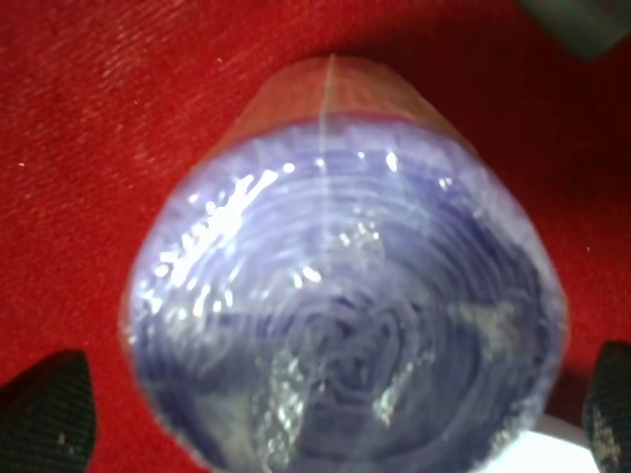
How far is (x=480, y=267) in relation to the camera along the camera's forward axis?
0.085 m

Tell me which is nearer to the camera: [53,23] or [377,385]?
[377,385]

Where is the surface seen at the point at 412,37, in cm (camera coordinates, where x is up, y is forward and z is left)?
(6.0, 18.5, -3.0)

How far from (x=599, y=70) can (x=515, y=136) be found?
32mm

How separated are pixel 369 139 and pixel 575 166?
145 mm

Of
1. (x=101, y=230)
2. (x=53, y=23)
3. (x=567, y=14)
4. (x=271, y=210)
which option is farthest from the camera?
(x=101, y=230)

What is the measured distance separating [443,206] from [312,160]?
19mm

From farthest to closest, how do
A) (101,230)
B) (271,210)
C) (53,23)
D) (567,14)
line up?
(101,230) > (53,23) > (567,14) > (271,210)

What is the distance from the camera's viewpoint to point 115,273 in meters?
0.217

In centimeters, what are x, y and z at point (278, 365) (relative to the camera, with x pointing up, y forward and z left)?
(-2.0, 9.0, 0.5)

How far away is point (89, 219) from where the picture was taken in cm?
20.7

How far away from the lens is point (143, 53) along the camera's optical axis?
186 mm

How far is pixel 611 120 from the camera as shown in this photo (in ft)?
0.639

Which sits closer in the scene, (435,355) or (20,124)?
(435,355)

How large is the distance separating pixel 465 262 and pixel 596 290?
0.155 m

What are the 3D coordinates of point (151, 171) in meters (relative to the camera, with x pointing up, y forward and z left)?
(0.021, 0.200, 0.054)

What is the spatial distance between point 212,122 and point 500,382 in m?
0.133

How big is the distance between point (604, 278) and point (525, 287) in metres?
0.149

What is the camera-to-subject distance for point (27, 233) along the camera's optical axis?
21.0 centimetres

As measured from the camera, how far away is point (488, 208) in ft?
0.270

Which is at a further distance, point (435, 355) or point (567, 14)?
point (567, 14)

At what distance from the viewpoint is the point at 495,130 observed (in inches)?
7.72

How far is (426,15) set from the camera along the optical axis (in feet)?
0.600
